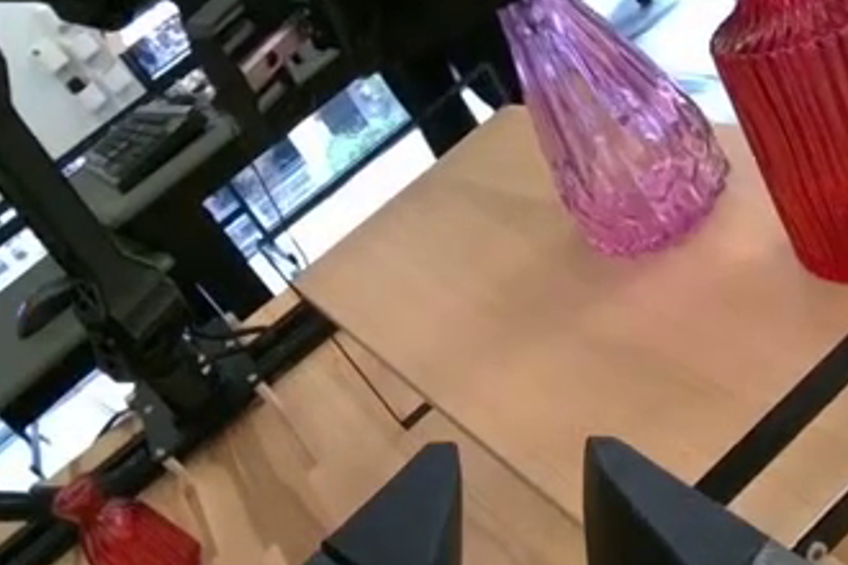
Q: A person faces the camera. To push the red vase located at column 828, row 57 toward the pink vase located at column 623, row 134, which way should they slide it, their left or right?
A: right
Q: If the gripper's shell got scuffed by the pink vase located at column 623, row 134, which side, right or left in the camera's view, would the scuff most likely be on?
A: right
Q: If an object at the centre and the red vase located at column 828, row 57 were listed from right to left, would the red vase located at column 828, row 57 be listed after or before the centre object?
A: before
